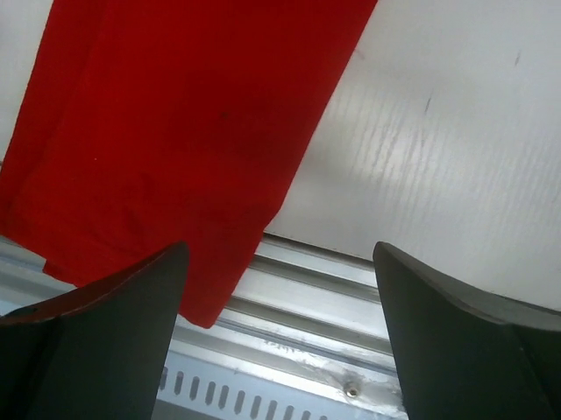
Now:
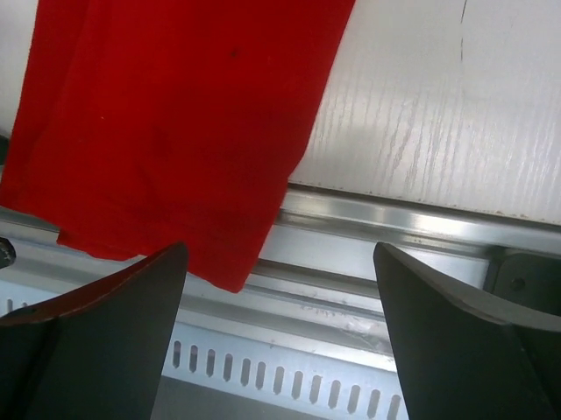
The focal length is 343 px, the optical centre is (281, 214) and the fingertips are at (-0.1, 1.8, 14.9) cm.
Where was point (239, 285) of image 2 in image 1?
[212, 320]
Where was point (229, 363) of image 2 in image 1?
[195, 384]
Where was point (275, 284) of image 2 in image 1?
[243, 319]
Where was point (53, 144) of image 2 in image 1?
[44, 178]
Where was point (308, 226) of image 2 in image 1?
[278, 272]
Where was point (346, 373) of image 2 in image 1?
[300, 400]
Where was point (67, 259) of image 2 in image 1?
[48, 279]
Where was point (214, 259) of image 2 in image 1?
[189, 295]
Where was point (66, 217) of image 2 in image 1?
[53, 251]
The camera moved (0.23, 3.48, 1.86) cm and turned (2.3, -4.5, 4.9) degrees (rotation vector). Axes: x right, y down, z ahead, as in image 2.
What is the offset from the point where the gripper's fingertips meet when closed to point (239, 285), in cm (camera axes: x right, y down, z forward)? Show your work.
Same point in image 1: (212, 320)
Lens distortion: small
With the camera's turn undone = (212, 320) rotated by (-2.3, 4.5, -4.9) degrees = (249, 338)
Disparity in y = 338 − 285 = 53 px
Pixels from centre = 338 − 214 = 124 px
Depth = (focal length × move down − pixels from centre × move ahead) ÷ disparity = (343 × 3.48 − 124 × 1.86) ÷ 53 = (1193.64 − 230.64) ÷ 53 = 963 ÷ 53 = 18.2 cm
Right of the camera = (x − centre x) × depth ÷ focal length = (239 − 281) × 18.2 ÷ 343 = -2.2 cm
Down from the camera = (y − centre y) × depth ÷ focal length = (285 − 214) × 18.2 ÷ 343 = 3.8 cm
From the fingertips = (right, down, depth) − fingertips = (-2.2, 3.8, 18.2) − (-0.1, 1.8, 14.9) = (-2.1, 2.0, 3.3) cm
Would the fingertips close on that exact spot? no
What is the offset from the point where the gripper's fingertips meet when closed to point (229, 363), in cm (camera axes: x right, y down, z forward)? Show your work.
Same point in image 1: (195, 384)
Lens distortion: small
With the camera's turn undone = (195, 384) rotated by (-2.3, 4.5, -4.9) degrees = (237, 404)
Disparity in y = 404 − 363 = 41 px
Pixels from centre = 404 − 214 = 190 px
Depth = (focal length × move down − pixels from centre × move ahead) ÷ disparity = (343 × 3.48 − 190 × 1.86) ÷ 41 = (1193.64 − 353.4) ÷ 41 = 840.24 ÷ 41 = 20.5 cm
Right of the camera = (x − centre x) × depth ÷ focal length = (229 − 281) × 20.5 ÷ 343 = -3.1 cm
Down from the camera = (y − centre y) × depth ÷ focal length = (363 − 214) × 20.5 ÷ 343 = 8.9 cm
From the fingertips = (right, down, depth) − fingertips = (-3.1, 8.9, 20.5) − (-0.1, 1.8, 14.9) = (-3.0, 7.1, 5.6) cm
Would the fingertips close on that exact spot? no
